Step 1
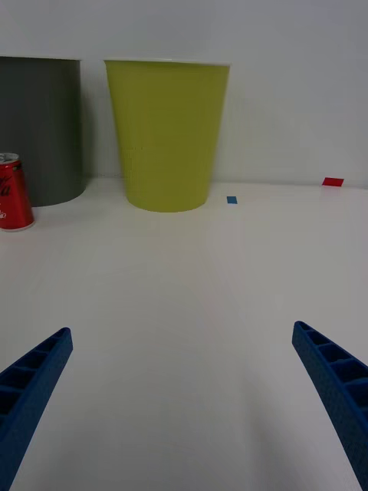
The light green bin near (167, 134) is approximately 17.0cm in width.
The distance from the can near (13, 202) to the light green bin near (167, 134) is 24.3cm.
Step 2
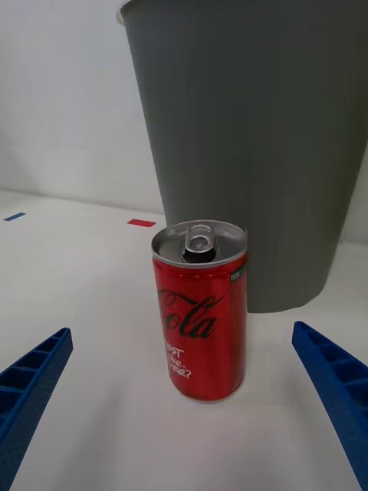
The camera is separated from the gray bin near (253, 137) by 18.6cm.
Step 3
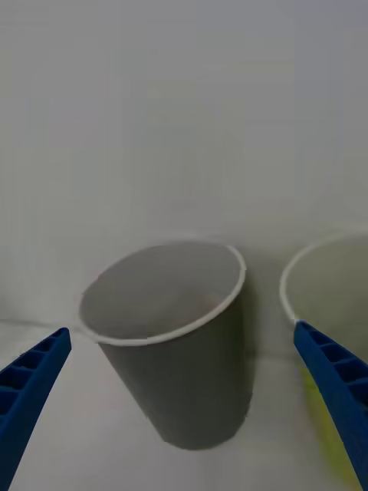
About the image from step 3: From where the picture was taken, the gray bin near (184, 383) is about 32.1cm away.
